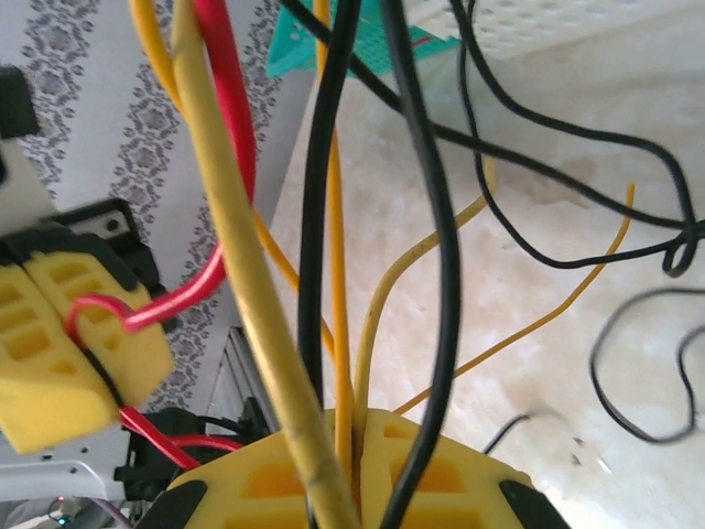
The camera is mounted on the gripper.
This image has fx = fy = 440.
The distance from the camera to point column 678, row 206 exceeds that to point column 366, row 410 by 92 millimetres.
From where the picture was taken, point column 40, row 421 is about 120 millimetres away.
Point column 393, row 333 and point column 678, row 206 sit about 204 millimetres from each other.
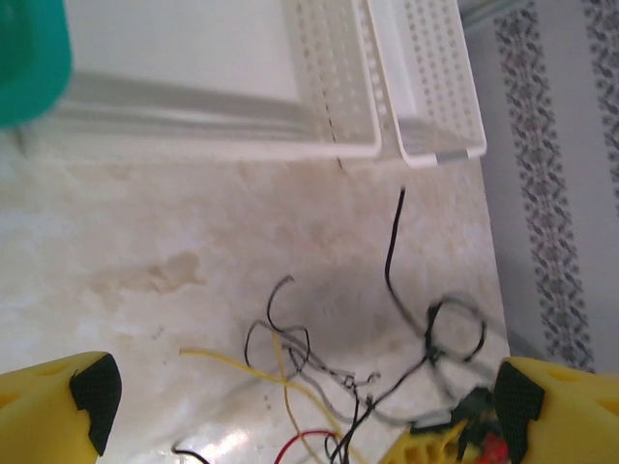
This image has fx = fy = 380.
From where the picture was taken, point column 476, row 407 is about 244 millimetres away.
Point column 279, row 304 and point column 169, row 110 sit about 181 millimetres from each other.
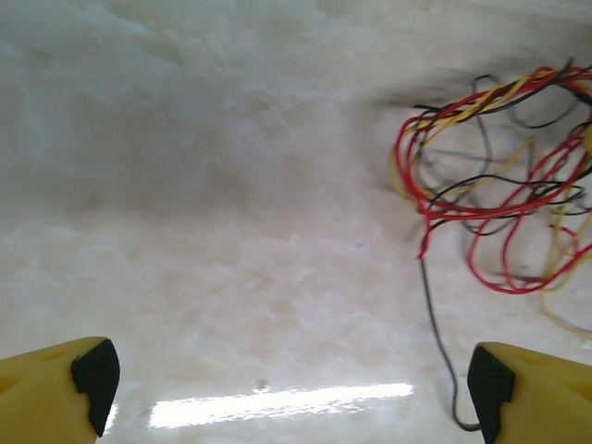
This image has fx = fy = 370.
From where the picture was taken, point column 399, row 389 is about 244 millimetres away.
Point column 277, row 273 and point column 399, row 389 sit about 116 millimetres from each other.
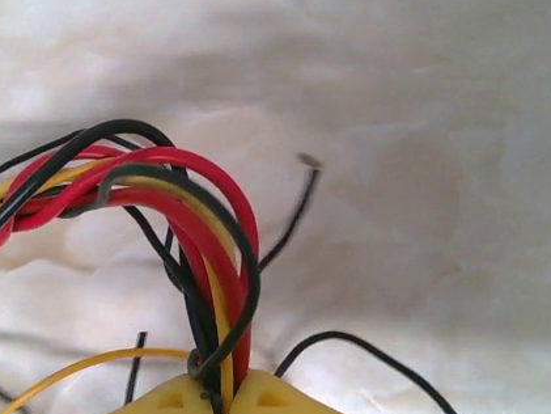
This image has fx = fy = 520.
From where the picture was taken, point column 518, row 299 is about 125 millimetres away.
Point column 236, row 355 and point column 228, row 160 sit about 59 millimetres from each other.
